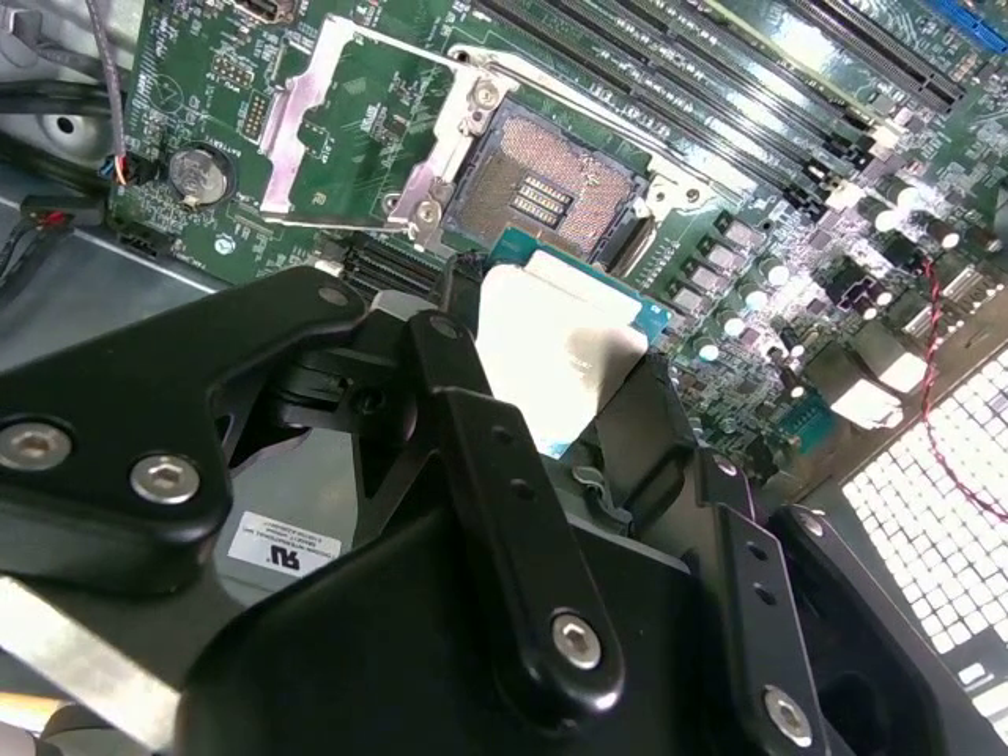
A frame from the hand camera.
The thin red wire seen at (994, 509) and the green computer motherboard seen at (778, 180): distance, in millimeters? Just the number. 130
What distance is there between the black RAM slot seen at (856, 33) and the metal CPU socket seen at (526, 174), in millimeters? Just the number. 112
